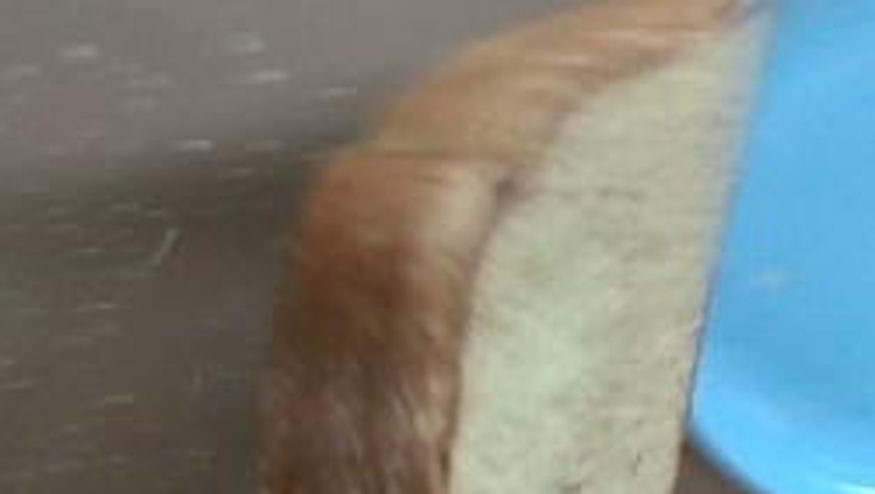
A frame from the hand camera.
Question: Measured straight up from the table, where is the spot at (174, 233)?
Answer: 0 mm.

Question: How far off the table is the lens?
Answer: 411 mm.

